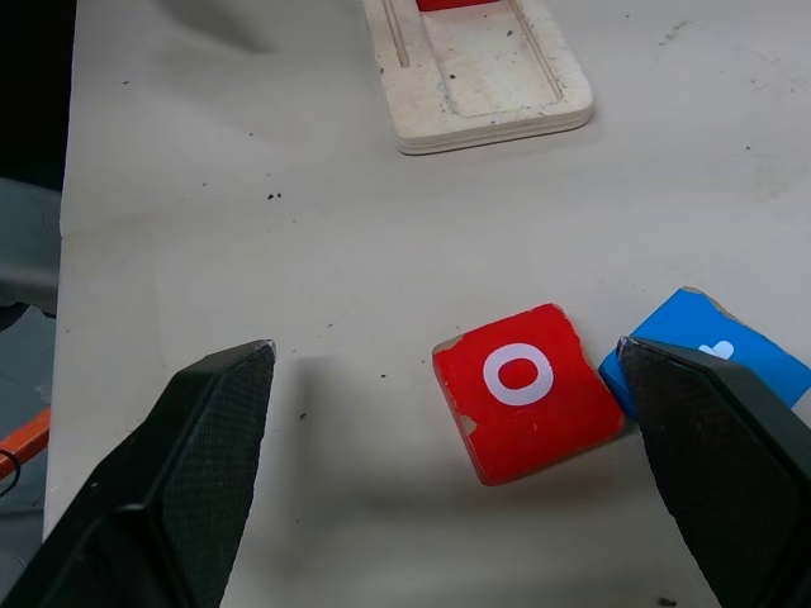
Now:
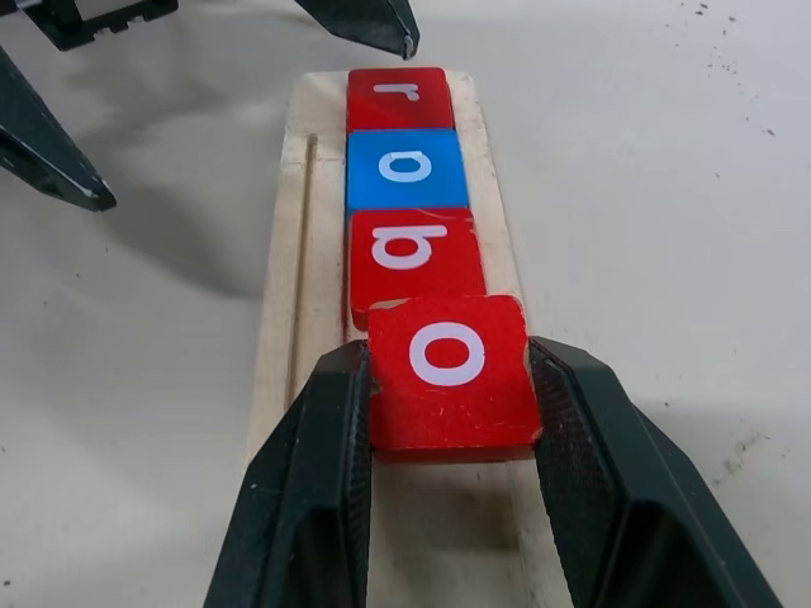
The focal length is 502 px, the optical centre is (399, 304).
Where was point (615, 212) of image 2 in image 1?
out of view
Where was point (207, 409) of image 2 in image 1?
[337, 54]
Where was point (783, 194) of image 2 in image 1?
out of view
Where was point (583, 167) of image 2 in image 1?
out of view
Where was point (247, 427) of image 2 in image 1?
[365, 57]
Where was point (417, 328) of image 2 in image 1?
moved
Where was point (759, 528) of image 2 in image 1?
[679, 55]
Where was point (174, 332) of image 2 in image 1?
[301, 26]
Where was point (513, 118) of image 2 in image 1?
out of view
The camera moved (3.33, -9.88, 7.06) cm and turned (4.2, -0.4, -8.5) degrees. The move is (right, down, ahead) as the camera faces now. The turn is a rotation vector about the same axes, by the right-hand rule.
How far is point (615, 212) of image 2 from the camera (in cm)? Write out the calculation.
Match in image 1: out of view, so can't triangulate
Estimated depth ≈ 14.1 cm
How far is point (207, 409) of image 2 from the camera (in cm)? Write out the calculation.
Match in image 1: (337, 54)
Lens distortion: small
With the camera's turn undone = (337, 54) rotated by (-4.2, 0.4, 8.5) degrees = (376, 93)
Disparity in y = 93 - 409 = -316 px
Pixels from centre = 93 - 304 = -211 px
Depth = (focal length · move down - pixels from centre · move ahead) / disparity = (502 · (-9.88) - (-211) · 7.06) / (-316) = (-4959.76 - (-1489.66)) / (-316) = -3470.1 / (-316) = 11.0 cm
